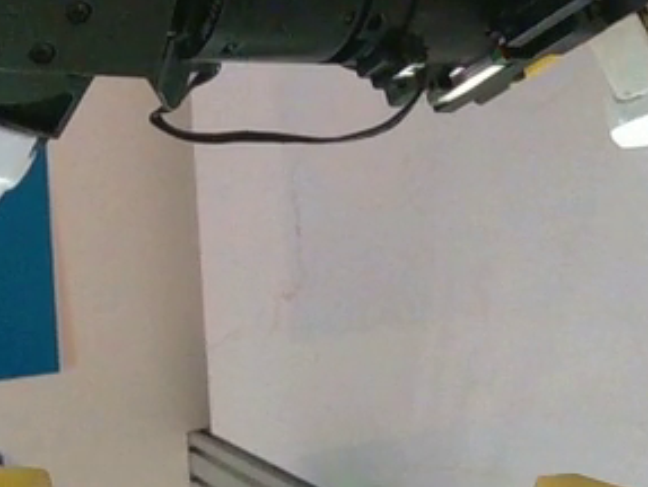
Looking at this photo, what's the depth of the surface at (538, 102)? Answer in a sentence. The camera depth at the surface at (538, 102) is 440 millimetres.
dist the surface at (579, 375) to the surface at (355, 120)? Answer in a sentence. The real-world distance between the surface at (579, 375) and the surface at (355, 120) is approximately 235 millimetres.
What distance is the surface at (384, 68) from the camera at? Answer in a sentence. From where the picture was taken, the surface at (384, 68) is about 286 millimetres away.
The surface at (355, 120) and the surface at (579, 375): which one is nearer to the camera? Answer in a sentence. Looking at the surface at (355, 120) and the surface at (579, 375), the camera sits closer to the surface at (579, 375).
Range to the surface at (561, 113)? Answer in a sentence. Along the camera's viewing axis, the surface at (561, 113) is 427 millimetres out.
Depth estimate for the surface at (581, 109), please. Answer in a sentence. The distance from the camera to the surface at (581, 109) comes out to 415 millimetres.
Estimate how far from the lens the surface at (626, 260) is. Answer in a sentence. The camera depth at the surface at (626, 260) is 401 millimetres.
